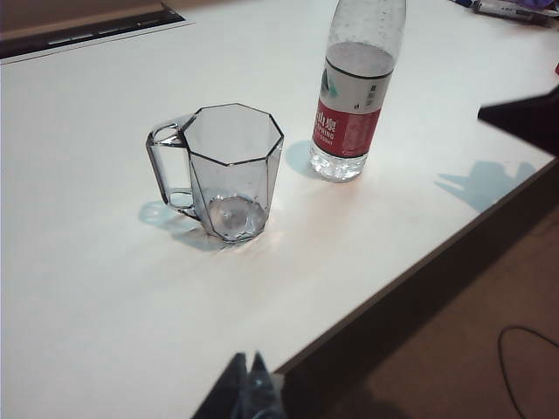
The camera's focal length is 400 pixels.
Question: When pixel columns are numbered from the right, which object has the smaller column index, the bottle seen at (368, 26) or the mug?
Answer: The bottle

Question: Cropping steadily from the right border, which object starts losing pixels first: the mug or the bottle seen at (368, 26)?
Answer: The bottle

